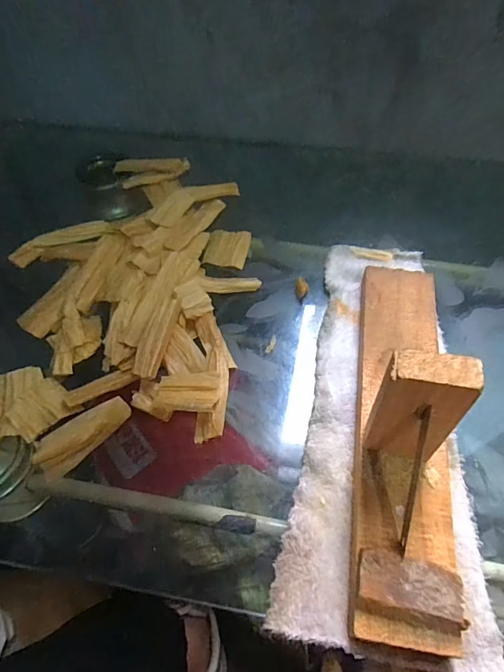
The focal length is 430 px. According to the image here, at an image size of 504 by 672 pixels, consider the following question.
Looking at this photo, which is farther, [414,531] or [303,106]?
[303,106]

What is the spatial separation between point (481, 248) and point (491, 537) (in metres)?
0.39

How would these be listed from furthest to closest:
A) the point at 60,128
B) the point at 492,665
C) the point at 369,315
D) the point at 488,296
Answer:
1. the point at 60,128
2. the point at 488,296
3. the point at 369,315
4. the point at 492,665

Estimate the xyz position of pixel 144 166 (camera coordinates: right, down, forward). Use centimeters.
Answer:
(-12.4, -19.6, 49.9)

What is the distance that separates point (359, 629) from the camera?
0.24 metres

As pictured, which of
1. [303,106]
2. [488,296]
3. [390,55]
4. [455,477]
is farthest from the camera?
[303,106]

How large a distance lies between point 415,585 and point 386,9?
0.49 meters

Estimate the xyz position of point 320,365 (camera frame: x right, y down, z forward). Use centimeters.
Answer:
(5.6, 2.4, 35.2)

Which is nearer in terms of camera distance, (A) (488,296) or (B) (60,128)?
(A) (488,296)

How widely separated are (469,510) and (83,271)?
36.9cm

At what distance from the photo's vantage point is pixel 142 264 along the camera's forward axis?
1.332 feet

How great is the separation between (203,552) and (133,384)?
262mm

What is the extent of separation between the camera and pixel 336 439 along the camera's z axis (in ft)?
1.04

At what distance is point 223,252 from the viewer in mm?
429

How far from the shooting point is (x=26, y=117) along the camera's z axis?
578 millimetres

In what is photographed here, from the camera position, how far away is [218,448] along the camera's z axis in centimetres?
58.0

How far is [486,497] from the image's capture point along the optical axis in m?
0.56

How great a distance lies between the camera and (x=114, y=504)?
1.279 feet

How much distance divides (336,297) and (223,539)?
1.031 ft

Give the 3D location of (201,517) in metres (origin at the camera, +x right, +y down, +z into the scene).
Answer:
(-0.045, 0.161, 0.385)

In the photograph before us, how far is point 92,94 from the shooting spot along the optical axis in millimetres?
548

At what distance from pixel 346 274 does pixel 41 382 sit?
0.28m

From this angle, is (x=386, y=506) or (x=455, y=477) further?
(x=455, y=477)
